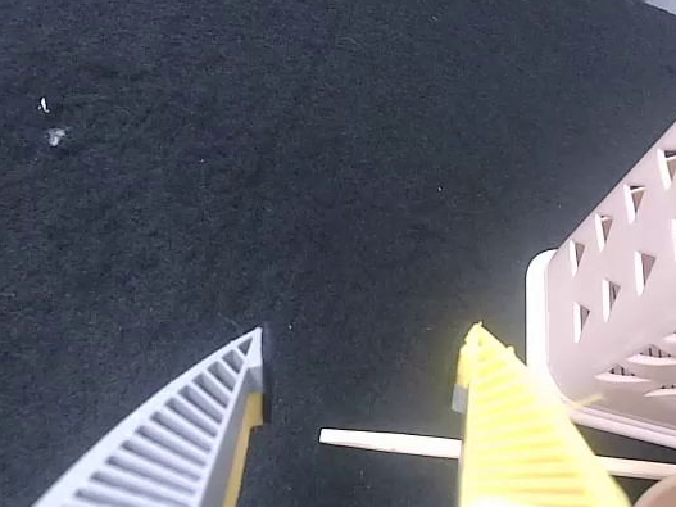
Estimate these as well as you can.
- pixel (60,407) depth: 17.5 cm.
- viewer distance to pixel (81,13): 27.1 cm.
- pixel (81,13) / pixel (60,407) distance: 18.7 cm.
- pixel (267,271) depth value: 21.6 cm.
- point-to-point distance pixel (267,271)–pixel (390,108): 11.1 cm.
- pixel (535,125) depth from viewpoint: 29.2 cm.
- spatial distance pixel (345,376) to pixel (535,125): 17.0 cm.
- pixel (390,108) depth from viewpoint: 27.8 cm.
